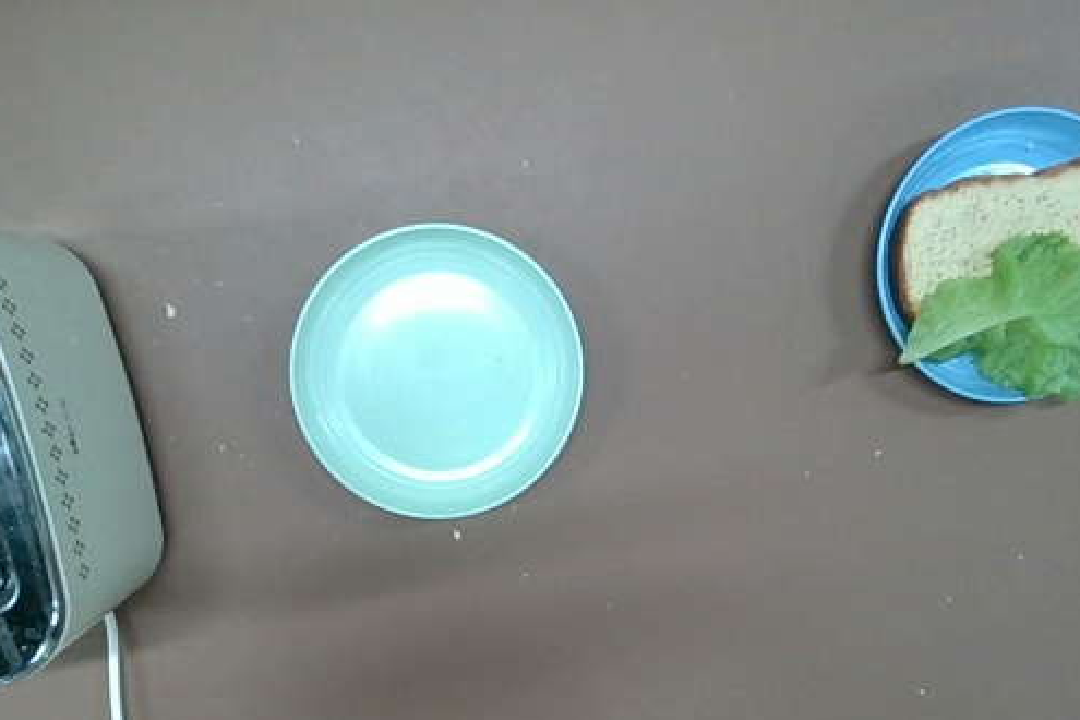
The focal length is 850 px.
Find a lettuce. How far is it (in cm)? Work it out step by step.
Location: (1046, 324)
Edge pixels: (1018, 389), (1031, 237)
Size in pixels = √((1031 - 1018)² + (389 - 237)²) = 153 px
Real size ≈ 10.4 cm
Distance from the camera = focal length × real size / size in pixels = 850 × 10.4 / 153 = 57.8 cm
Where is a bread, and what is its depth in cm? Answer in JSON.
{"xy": [958, 223], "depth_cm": 57.7}
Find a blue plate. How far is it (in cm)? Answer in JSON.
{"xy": [1017, 138], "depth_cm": 58.5}
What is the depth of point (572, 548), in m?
0.619
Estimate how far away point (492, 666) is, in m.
0.630
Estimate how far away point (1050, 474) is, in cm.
62.6
